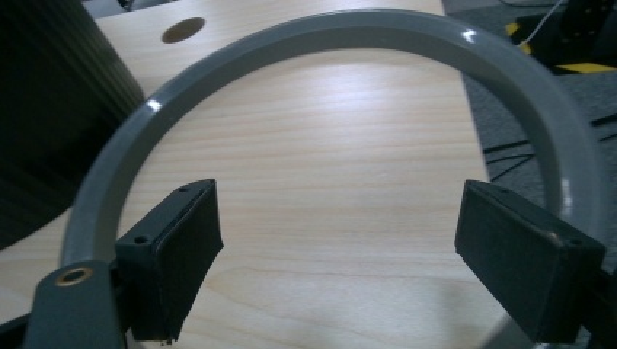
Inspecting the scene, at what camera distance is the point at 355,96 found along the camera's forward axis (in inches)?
7.95

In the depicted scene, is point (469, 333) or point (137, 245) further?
point (469, 333)

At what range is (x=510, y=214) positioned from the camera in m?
0.076

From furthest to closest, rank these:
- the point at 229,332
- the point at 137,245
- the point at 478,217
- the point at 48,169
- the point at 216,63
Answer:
the point at 216,63, the point at 48,169, the point at 229,332, the point at 478,217, the point at 137,245

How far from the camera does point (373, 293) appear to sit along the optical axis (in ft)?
0.426

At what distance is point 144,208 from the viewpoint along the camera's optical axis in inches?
7.39

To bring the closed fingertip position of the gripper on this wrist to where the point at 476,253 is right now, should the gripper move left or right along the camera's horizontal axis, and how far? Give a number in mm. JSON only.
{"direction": "right", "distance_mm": 39}

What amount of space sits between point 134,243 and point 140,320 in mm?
18

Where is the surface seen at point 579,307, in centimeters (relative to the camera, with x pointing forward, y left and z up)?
(6.5, -5.6, -2.7)

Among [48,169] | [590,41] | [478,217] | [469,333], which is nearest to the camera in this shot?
[478,217]

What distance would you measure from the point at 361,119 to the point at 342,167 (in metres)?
0.036

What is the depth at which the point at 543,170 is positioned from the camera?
135 mm

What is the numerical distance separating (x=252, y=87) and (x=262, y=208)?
4.23 inches

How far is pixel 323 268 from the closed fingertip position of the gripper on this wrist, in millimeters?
45

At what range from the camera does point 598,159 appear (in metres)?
0.120

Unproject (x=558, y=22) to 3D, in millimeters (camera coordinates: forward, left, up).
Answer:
(1104, -878, 536)

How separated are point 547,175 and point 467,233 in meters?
0.067

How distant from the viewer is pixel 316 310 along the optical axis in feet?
0.430

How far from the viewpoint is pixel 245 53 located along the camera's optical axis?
0.237 m

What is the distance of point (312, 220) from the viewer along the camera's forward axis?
15.7 cm

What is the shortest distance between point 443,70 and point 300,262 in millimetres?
146

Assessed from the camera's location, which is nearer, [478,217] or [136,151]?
[478,217]

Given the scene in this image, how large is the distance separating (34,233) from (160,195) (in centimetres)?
8.6

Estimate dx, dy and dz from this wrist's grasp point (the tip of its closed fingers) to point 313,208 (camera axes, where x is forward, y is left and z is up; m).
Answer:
(0.048, 0.006, -0.011)

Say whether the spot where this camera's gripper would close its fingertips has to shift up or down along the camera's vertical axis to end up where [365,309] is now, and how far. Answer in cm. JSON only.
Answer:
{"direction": "down", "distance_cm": 4.8}

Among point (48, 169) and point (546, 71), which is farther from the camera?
point (48, 169)

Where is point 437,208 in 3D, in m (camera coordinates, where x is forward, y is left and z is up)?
(0.144, -0.059, -0.016)
